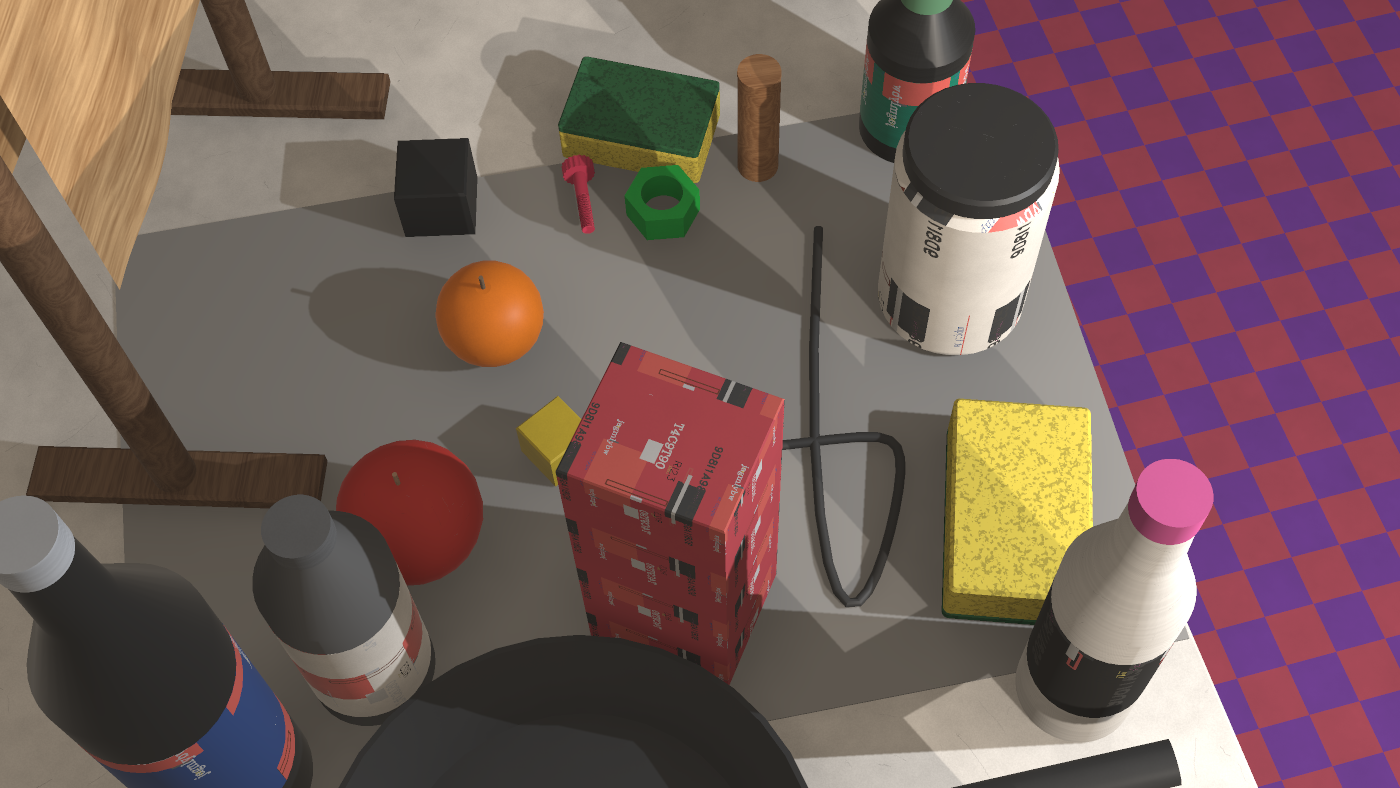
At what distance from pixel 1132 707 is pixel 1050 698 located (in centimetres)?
5.1

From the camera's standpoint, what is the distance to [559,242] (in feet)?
3.32

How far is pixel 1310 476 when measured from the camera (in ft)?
5.50

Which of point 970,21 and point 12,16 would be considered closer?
point 12,16

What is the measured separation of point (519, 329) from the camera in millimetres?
935

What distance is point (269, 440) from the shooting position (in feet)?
3.12

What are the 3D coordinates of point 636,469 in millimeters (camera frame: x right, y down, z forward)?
(-27, 32, 719)

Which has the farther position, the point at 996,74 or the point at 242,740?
the point at 996,74

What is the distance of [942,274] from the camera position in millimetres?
894

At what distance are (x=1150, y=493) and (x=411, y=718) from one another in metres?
0.38

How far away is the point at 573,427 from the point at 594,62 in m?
0.25

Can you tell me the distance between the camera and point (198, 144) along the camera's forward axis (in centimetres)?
105.3

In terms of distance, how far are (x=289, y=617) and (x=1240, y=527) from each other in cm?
114.1

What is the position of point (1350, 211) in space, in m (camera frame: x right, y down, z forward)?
(0.698, -0.196, 1.826)

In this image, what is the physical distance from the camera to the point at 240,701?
28.98 inches

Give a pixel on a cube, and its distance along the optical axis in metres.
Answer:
(436, 187), 0.981 metres

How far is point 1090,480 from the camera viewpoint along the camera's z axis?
2.913 ft

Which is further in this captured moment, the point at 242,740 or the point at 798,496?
the point at 798,496
